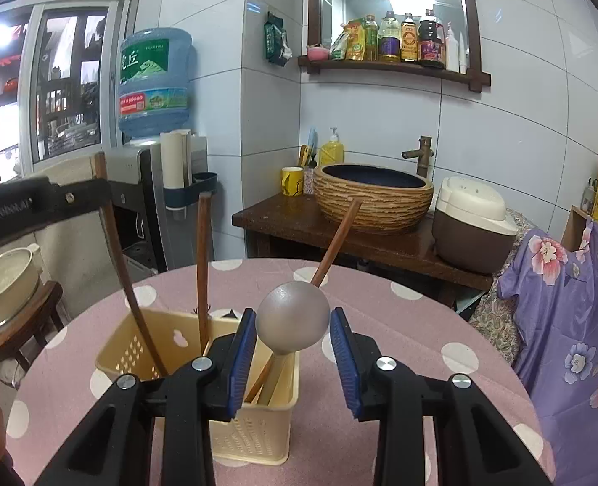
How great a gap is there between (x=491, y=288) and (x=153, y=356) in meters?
0.703

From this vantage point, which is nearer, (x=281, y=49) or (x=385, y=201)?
(x=385, y=201)

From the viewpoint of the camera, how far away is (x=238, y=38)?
618mm

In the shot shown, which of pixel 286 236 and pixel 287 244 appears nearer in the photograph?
pixel 286 236

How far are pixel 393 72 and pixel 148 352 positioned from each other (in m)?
1.105

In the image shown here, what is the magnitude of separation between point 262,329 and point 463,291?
2.250 ft

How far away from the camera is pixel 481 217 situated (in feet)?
1.508

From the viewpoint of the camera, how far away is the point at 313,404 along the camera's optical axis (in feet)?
0.870

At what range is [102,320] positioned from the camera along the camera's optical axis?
34.7 centimetres

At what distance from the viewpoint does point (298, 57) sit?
89.5 centimetres

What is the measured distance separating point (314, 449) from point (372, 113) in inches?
41.54

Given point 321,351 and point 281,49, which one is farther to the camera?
point 281,49

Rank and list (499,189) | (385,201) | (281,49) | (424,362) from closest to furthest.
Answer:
(424,362), (385,201), (281,49), (499,189)

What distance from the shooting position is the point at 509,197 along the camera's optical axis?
0.772m

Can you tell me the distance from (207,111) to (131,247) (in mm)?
616

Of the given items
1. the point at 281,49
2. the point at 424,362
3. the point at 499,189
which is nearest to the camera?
the point at 424,362

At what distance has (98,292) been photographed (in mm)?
836

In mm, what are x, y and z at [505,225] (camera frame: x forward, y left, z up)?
(443, -462, 42)

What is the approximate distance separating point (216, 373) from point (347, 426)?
0.247 m

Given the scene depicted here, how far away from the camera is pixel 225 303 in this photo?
42.8cm

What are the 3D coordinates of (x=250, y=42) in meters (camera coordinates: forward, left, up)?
(0.650, 0.152, 0.661)

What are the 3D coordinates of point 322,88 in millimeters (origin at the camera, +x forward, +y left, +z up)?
(960, -102, 658)

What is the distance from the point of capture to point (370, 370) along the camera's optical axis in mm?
77
